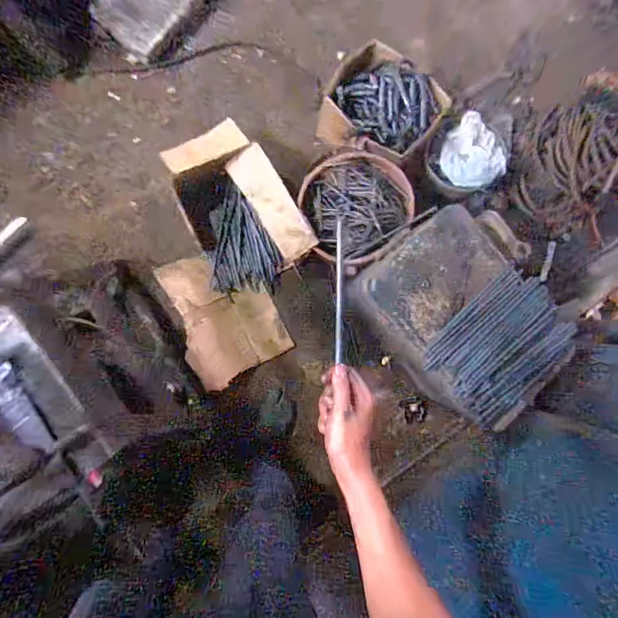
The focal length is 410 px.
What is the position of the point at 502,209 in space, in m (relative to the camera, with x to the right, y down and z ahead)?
(0.681, -0.350, 1.424)

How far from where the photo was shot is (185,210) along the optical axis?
113.8cm

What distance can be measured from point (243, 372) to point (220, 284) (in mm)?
269

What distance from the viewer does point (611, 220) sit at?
1.415 metres

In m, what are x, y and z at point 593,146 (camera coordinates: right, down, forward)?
(0.904, -0.515, 1.285)

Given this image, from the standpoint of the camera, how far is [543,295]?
37.31 inches

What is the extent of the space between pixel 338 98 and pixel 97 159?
0.723 metres

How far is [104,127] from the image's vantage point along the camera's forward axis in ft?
3.938

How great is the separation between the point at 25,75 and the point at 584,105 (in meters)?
1.692

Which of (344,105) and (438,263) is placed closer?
(438,263)

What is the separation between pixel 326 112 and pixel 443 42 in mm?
621

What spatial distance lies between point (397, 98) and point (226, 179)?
1.676 feet

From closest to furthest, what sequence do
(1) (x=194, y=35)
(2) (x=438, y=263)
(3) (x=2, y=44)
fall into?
(2) (x=438, y=263) < (3) (x=2, y=44) < (1) (x=194, y=35)

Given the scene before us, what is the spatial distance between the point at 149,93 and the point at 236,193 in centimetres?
43.3

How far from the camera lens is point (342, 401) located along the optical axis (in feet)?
1.527

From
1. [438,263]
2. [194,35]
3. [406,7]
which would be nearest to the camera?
[438,263]

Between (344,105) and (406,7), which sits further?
(406,7)

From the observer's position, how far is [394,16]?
134.9 centimetres

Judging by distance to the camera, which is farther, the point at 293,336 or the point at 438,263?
the point at 293,336

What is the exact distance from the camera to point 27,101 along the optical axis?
3.647 feet

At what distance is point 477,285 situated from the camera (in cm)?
95.6

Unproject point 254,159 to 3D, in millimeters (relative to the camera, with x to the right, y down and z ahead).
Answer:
(-152, -419, 1132)

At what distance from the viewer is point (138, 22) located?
1.170m
